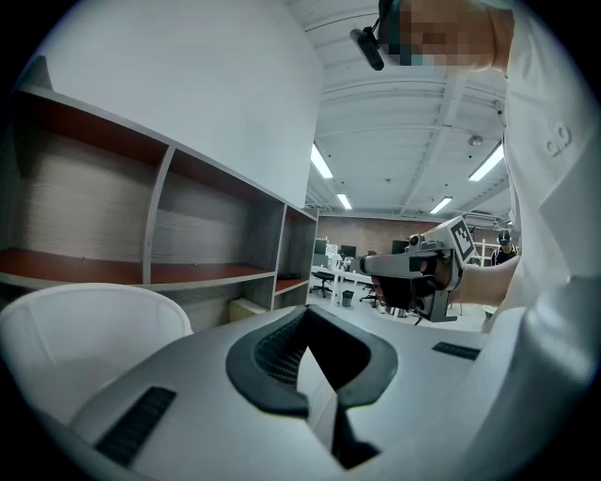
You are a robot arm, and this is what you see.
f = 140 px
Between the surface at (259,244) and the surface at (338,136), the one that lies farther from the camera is the surface at (338,136).
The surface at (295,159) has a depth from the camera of 664 mm.
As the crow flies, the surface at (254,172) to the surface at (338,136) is 2210 mm.
